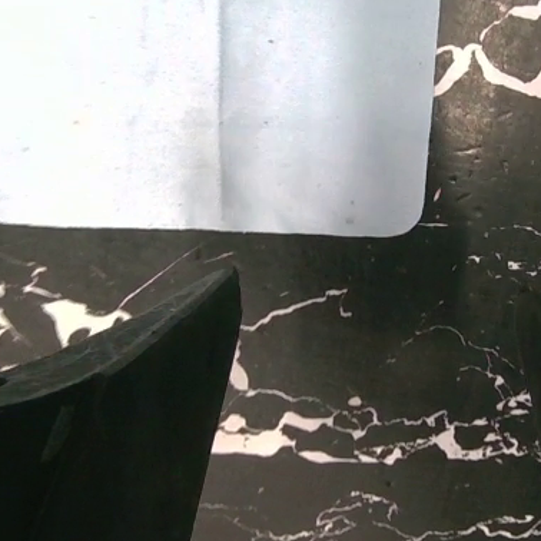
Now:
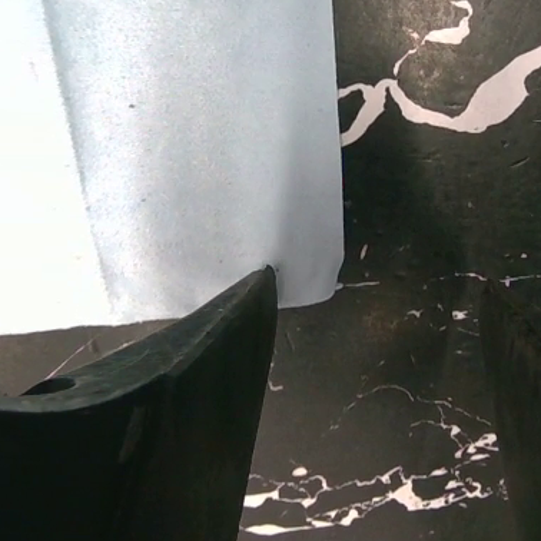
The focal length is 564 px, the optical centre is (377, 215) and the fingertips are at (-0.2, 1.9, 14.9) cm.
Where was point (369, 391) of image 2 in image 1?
[427, 329]
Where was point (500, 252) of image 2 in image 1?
out of view
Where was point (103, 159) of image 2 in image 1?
[240, 83]
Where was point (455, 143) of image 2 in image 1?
[525, 106]
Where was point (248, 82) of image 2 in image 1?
[365, 32]
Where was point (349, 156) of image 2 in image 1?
[437, 106]
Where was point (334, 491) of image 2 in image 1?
[382, 426]
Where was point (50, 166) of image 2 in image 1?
[198, 84]
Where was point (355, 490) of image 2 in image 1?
[402, 428]
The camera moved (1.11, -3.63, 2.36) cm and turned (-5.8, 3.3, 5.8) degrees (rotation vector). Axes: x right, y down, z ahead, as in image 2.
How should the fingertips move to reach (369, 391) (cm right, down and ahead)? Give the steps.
Match in image 1: (427, 329)
Lens distortion: small
With the camera's turn undone = (427, 329) rotated by (5.8, -3.3, -5.8) degrees = (402, 266)
Shift in y = 266 - 391 = -125 px
Pixels from centre = 266 - 215 = 51 px
Depth = (focal length × move down - pixels from centre × move ahead) / shift = (564 × (-3.63) - 51 × 2.36) / (-125) = (-2047.32 - 120.36) / (-125) = -2167.68 / (-125) = 17.3 cm
Right of the camera = (x - centre x) × depth / focal length = (369 - 377) × 17.3 / 564 = -0.2 cm
Down from the camera = (y - centre y) × depth / focal length = (391 - 215) × 17.3 / 564 = 5.4 cm
From the fingertips = (right, down, depth) - fingertips = (-0.2, 5.4, 17.3) - (-0.2, 1.9, 14.9) = (0.0, 3.5, 2.4) cm
Between the fingers? no
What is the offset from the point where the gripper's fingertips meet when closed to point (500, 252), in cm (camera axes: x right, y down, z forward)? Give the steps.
Match in image 1: out of view, so can't triangulate
Depth by eye ≈ 16.0 cm
Right of the camera = (x - centre x) × depth / focal length = (500 - 377) × 16.0 / 564 = 3.5 cm
Down from the camera = (y - centre y) × depth / focal length = (252 - 215) × 16.0 / 564 = 1.0 cm
From the fingertips = (right, down, depth) - fingertips = (3.5, 1.0, 16.0) - (-0.2, 1.9, 14.9) = (3.7, -0.9, 1.1) cm
Between the fingers? maybe
